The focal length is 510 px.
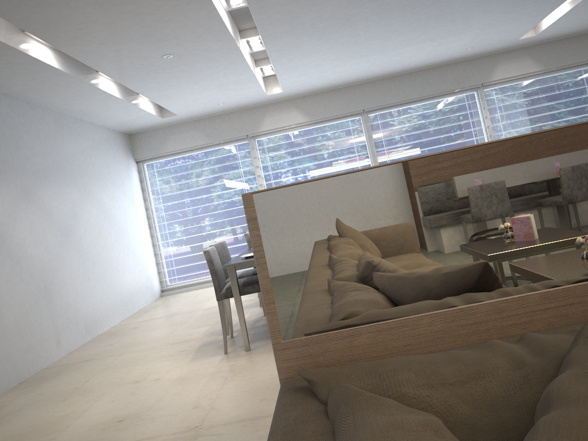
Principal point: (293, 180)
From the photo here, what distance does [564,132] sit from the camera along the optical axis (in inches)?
41.3

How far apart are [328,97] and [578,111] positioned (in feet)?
12.1

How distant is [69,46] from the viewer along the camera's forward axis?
3.90 metres

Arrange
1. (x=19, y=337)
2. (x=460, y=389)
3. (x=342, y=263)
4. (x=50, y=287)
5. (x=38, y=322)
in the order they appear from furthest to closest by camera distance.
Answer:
1. (x=50, y=287)
2. (x=38, y=322)
3. (x=19, y=337)
4. (x=342, y=263)
5. (x=460, y=389)

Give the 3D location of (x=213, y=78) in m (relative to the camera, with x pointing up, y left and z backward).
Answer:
(1.13, 0.89, -5.65)

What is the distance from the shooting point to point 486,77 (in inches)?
292

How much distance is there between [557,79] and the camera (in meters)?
7.53

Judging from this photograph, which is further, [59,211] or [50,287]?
[59,211]

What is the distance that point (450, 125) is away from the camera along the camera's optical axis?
760 centimetres

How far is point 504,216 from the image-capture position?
1.05 metres

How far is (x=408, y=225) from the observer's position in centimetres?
106

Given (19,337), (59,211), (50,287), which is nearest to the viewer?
(19,337)

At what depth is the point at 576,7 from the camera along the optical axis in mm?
5855

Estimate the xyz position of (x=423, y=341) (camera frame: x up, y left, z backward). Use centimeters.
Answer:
(-33, -27, -105)

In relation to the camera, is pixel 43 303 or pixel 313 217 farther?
pixel 43 303

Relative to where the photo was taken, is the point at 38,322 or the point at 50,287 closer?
the point at 38,322

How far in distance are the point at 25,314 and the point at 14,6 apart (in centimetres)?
260

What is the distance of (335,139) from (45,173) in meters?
4.03

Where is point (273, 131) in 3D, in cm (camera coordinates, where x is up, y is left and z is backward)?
(74, 32, -769)

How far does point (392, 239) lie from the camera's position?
1063 mm

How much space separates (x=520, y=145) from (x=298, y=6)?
331cm

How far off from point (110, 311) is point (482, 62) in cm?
608

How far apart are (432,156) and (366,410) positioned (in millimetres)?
542
